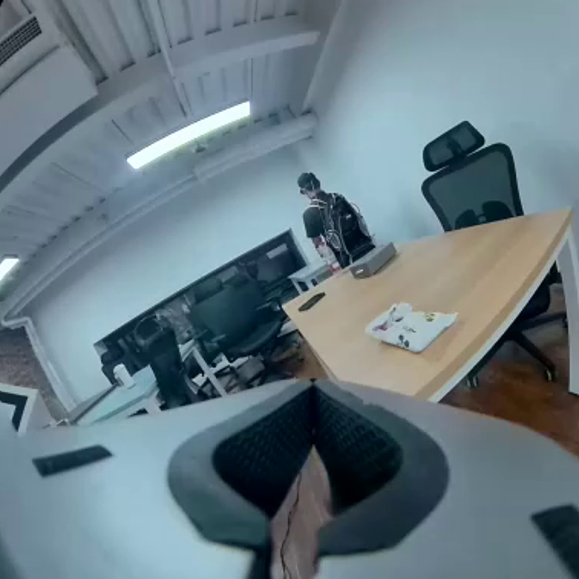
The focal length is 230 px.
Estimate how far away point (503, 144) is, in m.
0.858
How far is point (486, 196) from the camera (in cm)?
100.1
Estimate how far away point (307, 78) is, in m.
2.211
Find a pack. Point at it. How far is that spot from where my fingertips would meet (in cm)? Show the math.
Where the fingertips would meet: pixel (299, 377), depth ~ 10.7 cm
Pack: pixel (409, 327), depth ~ 39.7 cm
Forward = object depth - fingertip depth = 39.7 - 10.7 = 29.0 cm
Right of the fingertips ~ 18.2 cm
Down from the fingertips ~ 5.2 cm
Straight-line distance = sqrt(forward**2 + right**2 + down**2) = sqrt(29.0**2 + 18.2**2 + 5.2**2) = 34.6 cm
